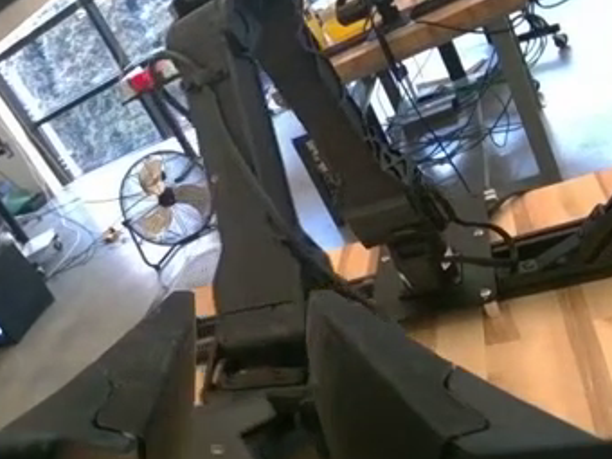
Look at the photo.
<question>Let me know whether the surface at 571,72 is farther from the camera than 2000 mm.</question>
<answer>yes</answer>
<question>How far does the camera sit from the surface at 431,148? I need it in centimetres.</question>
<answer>about 280 cm</answer>
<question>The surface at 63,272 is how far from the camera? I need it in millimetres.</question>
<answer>about 4210 mm</answer>
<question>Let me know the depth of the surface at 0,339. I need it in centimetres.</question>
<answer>about 341 cm</answer>
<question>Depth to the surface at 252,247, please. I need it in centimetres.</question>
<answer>about 35 cm</answer>
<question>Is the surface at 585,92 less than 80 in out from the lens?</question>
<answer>no</answer>
